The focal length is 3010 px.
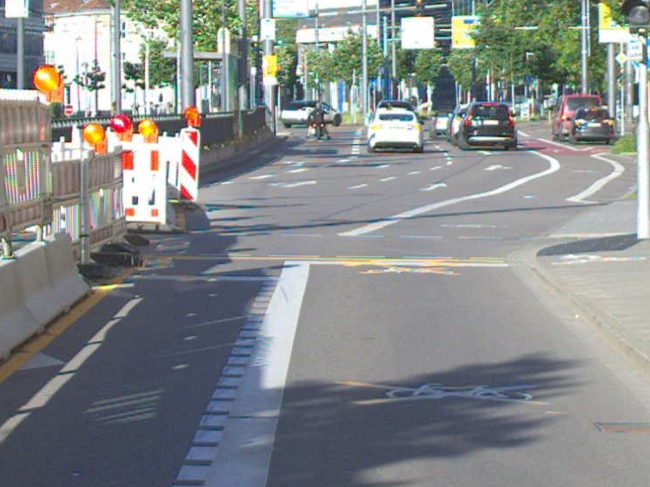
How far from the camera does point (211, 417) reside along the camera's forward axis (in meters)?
14.8

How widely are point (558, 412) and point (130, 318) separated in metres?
6.43

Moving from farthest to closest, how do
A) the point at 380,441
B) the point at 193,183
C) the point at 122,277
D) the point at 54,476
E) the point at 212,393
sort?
the point at 193,183, the point at 122,277, the point at 212,393, the point at 380,441, the point at 54,476

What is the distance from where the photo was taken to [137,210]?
3025 centimetres

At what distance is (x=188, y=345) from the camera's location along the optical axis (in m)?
19.0

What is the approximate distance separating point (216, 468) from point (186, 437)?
98 centimetres

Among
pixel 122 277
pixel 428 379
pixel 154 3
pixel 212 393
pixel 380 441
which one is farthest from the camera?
pixel 154 3

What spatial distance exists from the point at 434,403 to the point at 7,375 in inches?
99.9

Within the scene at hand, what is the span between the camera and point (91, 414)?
14.8 metres

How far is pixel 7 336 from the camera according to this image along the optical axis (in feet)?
56.9

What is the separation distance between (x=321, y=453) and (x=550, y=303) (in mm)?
10131

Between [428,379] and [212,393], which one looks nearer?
[212,393]

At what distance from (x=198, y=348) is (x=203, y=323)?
5.30ft

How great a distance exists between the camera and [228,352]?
723 inches

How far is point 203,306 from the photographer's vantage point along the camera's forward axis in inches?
877

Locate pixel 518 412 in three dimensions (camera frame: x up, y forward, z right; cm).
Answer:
(-84, 1517, 97)

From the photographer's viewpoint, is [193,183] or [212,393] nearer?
[212,393]

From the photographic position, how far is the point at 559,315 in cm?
2193

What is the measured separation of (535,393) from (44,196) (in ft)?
18.2

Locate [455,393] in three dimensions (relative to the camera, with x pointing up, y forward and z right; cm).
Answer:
(-80, 1617, 70)

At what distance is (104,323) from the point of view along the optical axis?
20344 millimetres

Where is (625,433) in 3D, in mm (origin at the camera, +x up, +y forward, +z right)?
(-893, 14287, 1423)

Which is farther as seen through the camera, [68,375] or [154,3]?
[154,3]
